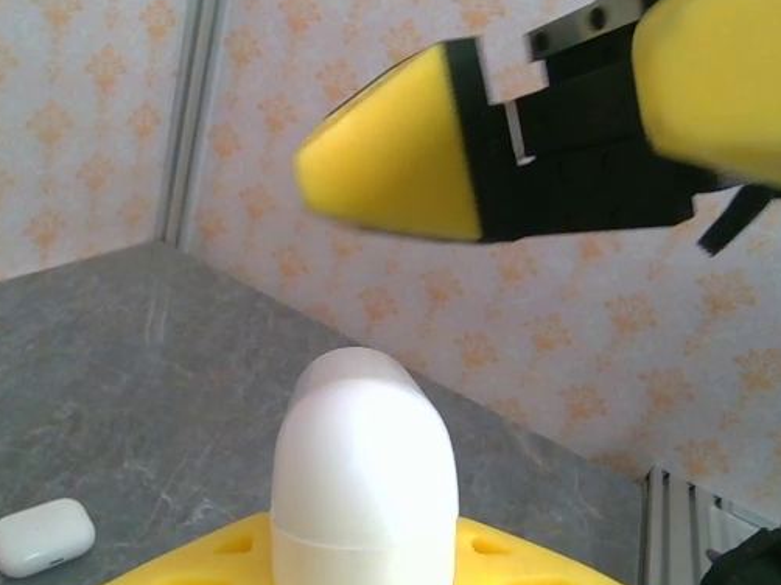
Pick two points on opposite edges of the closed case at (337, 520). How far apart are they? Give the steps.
Physical size ≈ 2.0 cm
Edges: (271, 518), (454, 524)
Size in the image = sqrt((454 - 271)^2 + (524 - 518)^2) = 183 px
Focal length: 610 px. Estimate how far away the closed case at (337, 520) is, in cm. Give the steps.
Distance = focal length * physical size / size in the image = 610 * 2.0 / 183 = 6.7 cm
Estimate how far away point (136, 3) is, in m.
0.70
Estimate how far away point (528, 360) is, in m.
0.74
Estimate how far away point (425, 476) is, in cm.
6.4
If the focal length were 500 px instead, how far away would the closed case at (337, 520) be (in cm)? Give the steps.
Distance = focal length * physical size / size in the image = 500 * 2.0 / 183 = 5.5 cm
